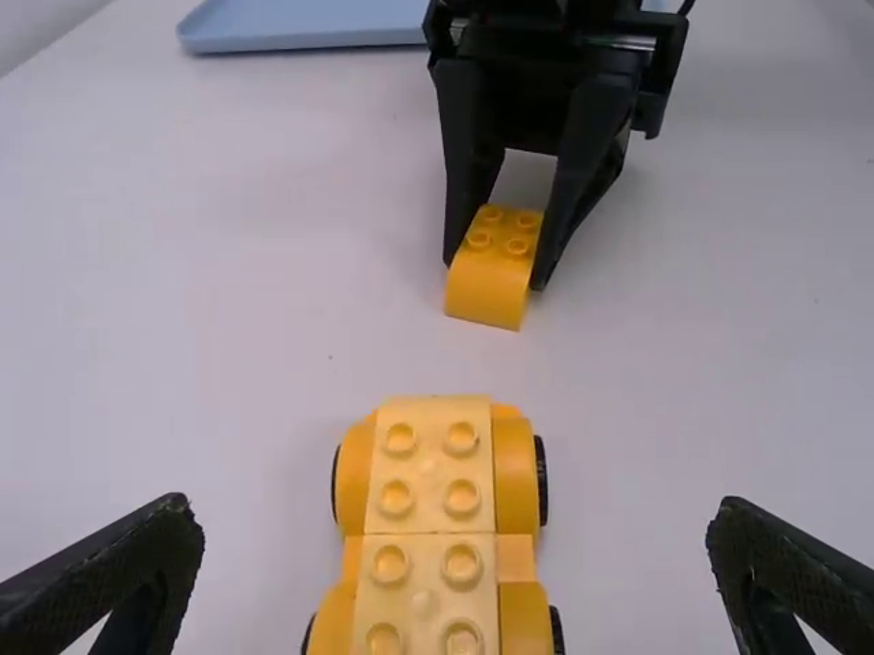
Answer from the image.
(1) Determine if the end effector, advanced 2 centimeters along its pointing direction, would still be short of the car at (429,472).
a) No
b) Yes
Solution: b)
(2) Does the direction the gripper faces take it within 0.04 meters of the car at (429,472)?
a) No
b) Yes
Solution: b)
